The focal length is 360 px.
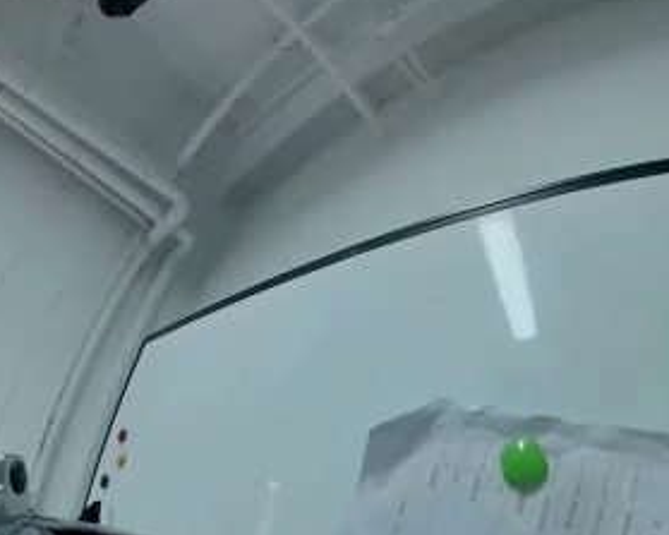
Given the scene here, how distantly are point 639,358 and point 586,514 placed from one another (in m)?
0.108

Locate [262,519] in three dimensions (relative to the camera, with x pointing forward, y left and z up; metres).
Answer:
(0.278, 0.074, -0.226)

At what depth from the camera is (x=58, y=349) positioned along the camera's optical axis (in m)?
1.521

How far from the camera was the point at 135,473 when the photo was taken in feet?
1.584

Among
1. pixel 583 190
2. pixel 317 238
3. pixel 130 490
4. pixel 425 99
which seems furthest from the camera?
pixel 425 99

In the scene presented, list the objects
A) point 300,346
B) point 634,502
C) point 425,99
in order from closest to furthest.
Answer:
point 634,502 → point 300,346 → point 425,99

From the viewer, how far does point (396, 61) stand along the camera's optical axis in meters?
1.653

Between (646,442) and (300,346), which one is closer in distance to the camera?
(646,442)

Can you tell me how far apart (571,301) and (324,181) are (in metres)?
1.650

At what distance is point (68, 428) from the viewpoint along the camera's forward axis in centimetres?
137.6

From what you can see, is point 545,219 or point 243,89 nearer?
point 545,219

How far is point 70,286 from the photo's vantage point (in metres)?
1.692

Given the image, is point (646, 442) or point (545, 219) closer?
point (646, 442)

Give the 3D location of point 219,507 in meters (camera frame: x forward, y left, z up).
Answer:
(0.322, 0.132, -0.245)

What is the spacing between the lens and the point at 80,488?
1272 mm

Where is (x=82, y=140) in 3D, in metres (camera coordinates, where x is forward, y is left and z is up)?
(1.807, 1.293, 0.736)

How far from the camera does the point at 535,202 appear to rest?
33.5 cm

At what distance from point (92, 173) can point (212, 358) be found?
74.26 inches

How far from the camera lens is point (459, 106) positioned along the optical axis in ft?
4.727

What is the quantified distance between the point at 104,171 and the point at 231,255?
0.828 m

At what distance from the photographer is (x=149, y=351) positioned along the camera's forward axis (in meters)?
0.741

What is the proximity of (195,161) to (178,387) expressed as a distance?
6.995 ft

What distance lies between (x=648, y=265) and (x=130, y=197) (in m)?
2.222
